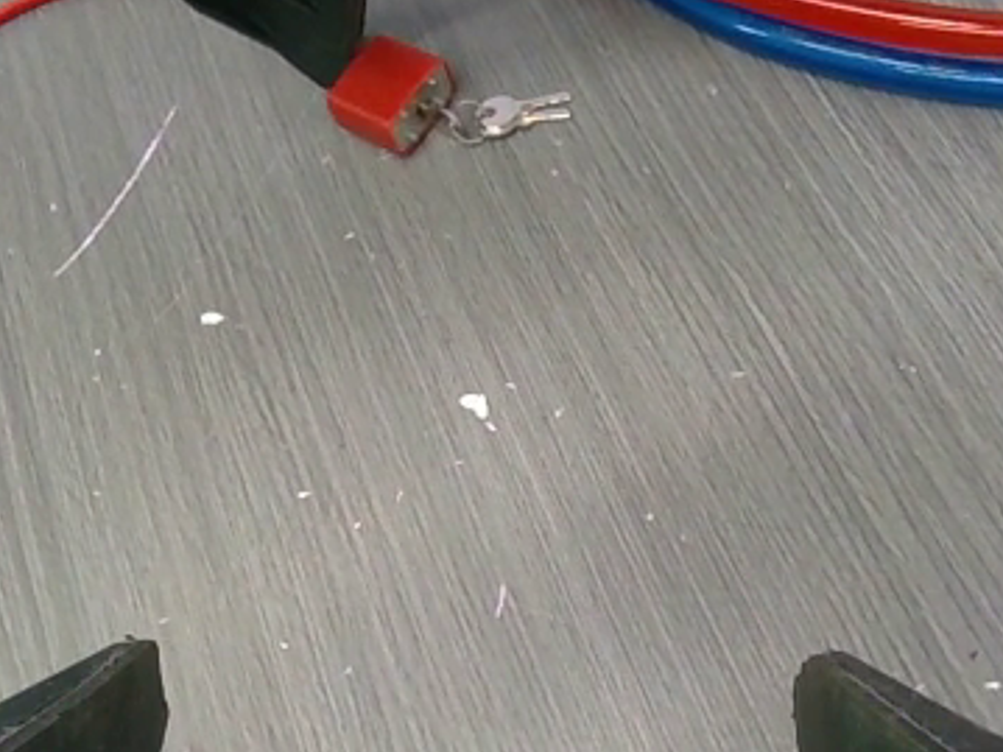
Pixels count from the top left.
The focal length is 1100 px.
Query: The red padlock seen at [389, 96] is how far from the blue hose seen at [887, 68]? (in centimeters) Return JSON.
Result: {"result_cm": 16.0}
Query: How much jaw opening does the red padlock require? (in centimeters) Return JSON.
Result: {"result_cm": 3.6}
